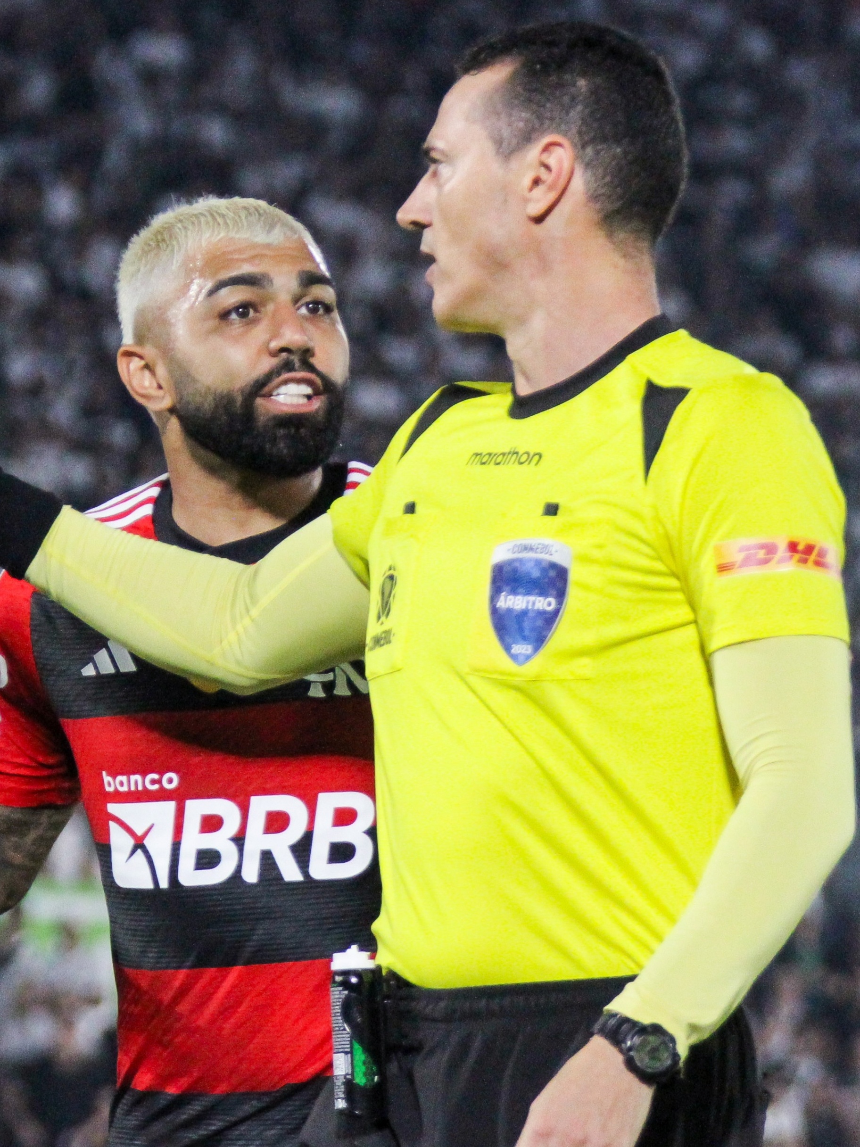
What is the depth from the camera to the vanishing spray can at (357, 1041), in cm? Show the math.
Edge pixels: (354, 944), (360, 1135)
Real size parallel to the image plane ≈ 14.4 cm
Apparent size = √((360 - 354)² + (1135 - 944)²) = 191 px
Focal length ≈ 9450 px
Depth = focal length × real size / apparent size = 9450 × 14.4 / 191 = 712.5 cm
